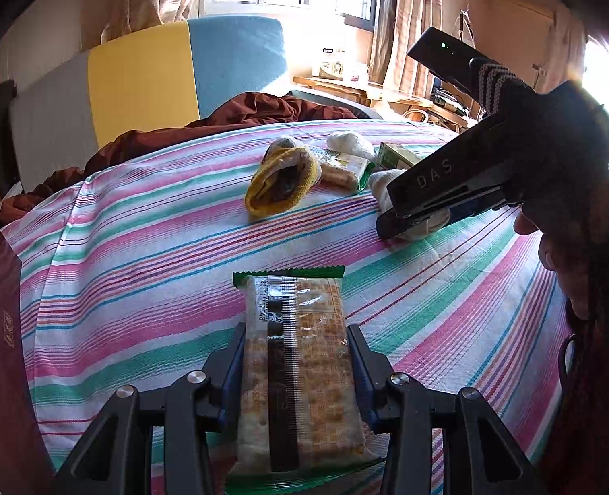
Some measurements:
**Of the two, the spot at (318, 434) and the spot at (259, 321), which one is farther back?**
The spot at (259, 321).

